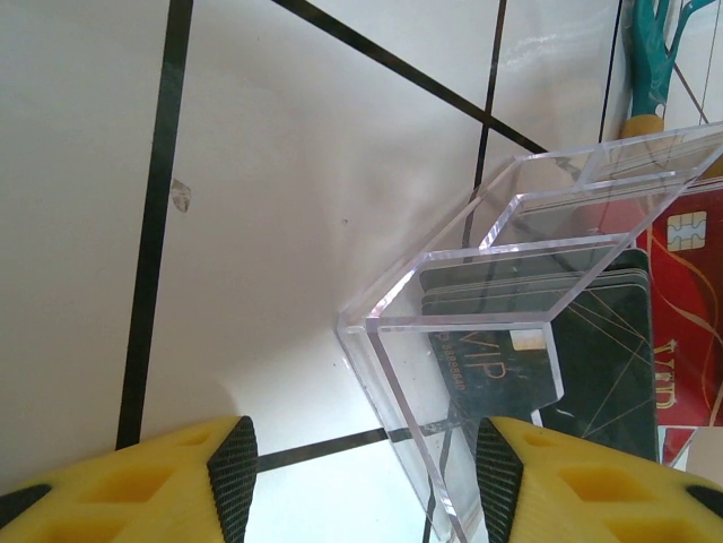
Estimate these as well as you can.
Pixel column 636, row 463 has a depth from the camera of seven centimetres.
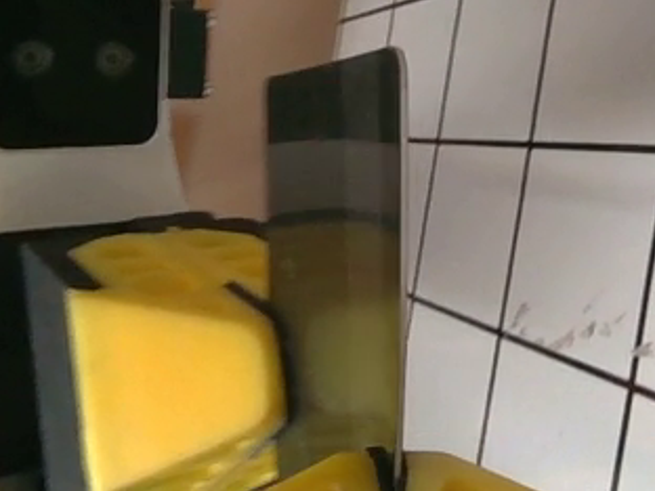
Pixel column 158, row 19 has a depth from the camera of twenty centimetres.
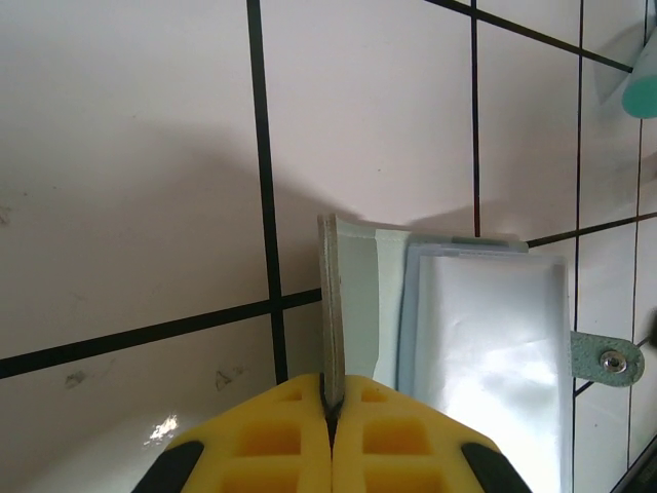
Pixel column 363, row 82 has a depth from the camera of thirteen centimetres.
